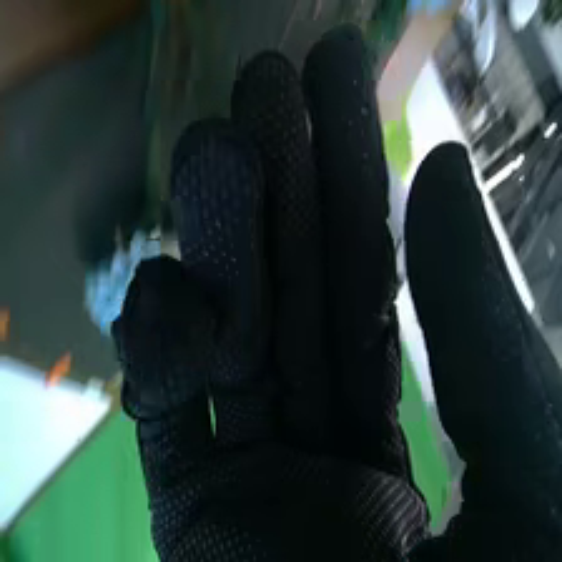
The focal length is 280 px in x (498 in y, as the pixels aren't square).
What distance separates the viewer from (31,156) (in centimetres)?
11.8

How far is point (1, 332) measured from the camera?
0.540 feet

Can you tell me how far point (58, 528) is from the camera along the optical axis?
1.016 meters

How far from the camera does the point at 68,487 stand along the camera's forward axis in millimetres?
1047

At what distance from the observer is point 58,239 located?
156 mm

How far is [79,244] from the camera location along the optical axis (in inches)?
6.64

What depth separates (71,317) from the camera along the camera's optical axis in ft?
0.684

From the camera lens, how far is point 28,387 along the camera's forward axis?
0.725 feet

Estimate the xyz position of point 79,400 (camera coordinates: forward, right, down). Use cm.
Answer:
(31.2, -22.8, 7.6)

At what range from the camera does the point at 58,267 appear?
0.551 feet
